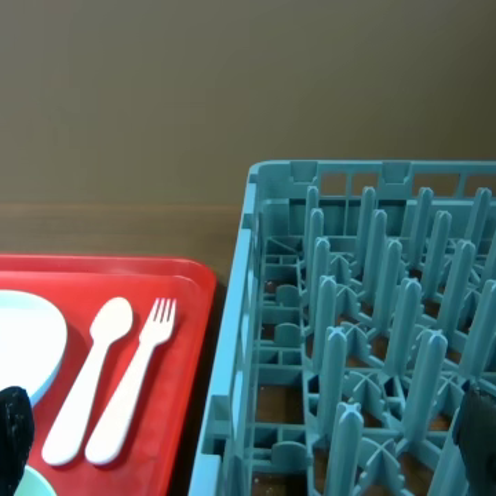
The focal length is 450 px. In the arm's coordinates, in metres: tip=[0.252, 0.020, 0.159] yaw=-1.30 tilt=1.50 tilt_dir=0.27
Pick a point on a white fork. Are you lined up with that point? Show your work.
White fork: pixel (113, 426)
Spot straight below the gripper: below the picture
Gap right in the picture ≈ -0.090 m
Gap up in the picture ≈ 0.132 m
Picture right, in the arm's axes = (cos(yaw), sin(yaw)) = (cos(-1.30), sin(-1.30)) = (0.267, -0.964)
Picture up, in the arm's axes = (-sin(yaw), cos(yaw)) = (0.964, 0.267)
Move = gap right · picture right + gap up · picture up = -0.090 · (0.267, -0.964) + 0.132 · (0.964, 0.267) = (0.103, 0.122) m
Goal = tip + move = (0.252, 0.020) + (0.103, 0.122) = (0.355, 0.142) m
Length of the move = √(0.103² + 0.122²) = 0.160 m
Lined up (within 0.02 m)? 0.160 ≥ 0.02, so no
